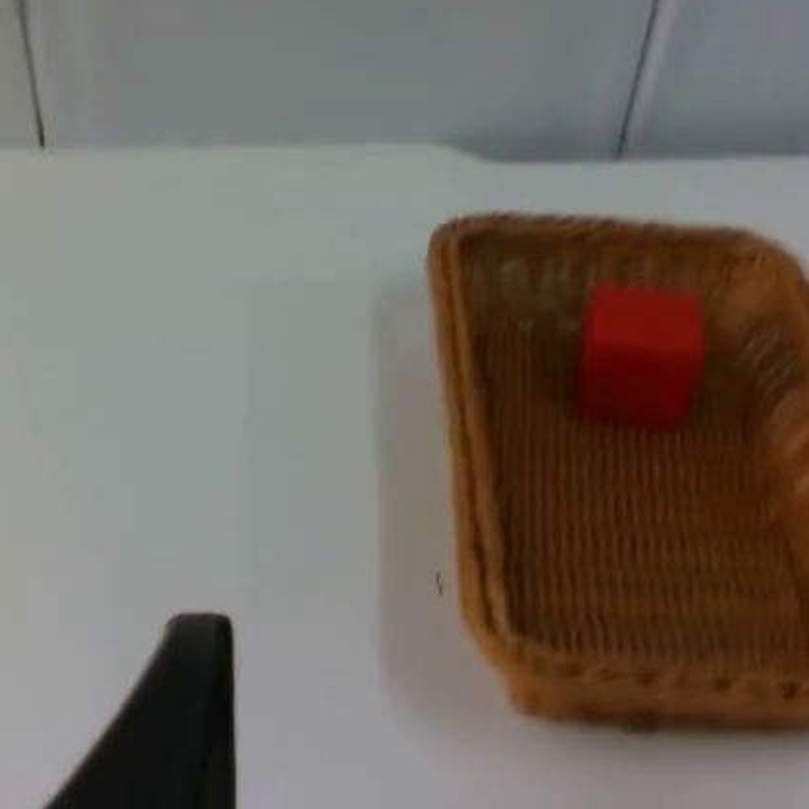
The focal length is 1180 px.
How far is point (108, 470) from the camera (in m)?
0.588
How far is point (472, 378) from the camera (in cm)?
54.5
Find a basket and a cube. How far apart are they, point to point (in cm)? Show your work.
Basket: pixel (628, 542), depth: about 53.7 cm
Cube: pixel (642, 353), depth: about 55.9 cm
Offset in the image plane: about 8.7 cm
Depth offset = 55.9 - 53.7 = 2.2 cm
Total distance = sqrt(offset in the image plane^2 + depth offset^2) = sqrt(8.7^2 + 2.2^2) = 9.0 cm
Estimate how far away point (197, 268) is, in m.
0.716
